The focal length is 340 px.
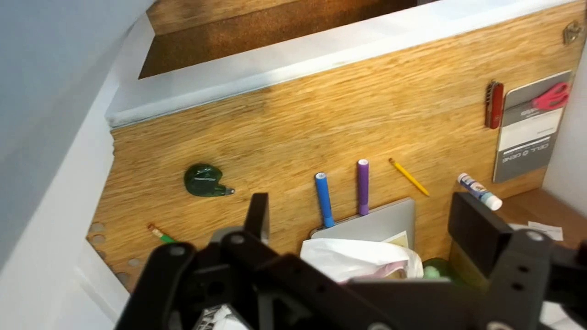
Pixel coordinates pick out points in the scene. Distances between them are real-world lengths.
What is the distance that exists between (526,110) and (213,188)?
0.57m

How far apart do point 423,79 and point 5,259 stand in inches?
21.50

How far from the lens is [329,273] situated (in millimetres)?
665

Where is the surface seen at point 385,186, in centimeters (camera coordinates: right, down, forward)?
(16.5, 3.5, 61.8)

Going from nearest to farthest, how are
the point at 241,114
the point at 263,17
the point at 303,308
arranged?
the point at 303,308 < the point at 241,114 < the point at 263,17

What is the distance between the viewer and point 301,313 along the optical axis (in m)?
0.08

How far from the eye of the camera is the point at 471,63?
1.750ft

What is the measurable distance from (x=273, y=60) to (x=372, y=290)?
46.0cm

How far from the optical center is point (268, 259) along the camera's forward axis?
99 mm

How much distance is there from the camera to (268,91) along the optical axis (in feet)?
1.55

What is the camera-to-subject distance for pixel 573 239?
2.137 feet

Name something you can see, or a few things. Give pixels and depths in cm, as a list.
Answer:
- purple marker (362, 185): 59.1 cm
- blue marker (323, 197): 58.0 cm

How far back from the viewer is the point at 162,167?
48.9 centimetres

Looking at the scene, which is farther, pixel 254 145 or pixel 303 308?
pixel 254 145

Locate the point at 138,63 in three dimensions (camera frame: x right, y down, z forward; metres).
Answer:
(-0.334, -0.220, 0.715)

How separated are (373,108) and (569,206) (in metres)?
0.52

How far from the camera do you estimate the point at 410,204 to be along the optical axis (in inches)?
25.32
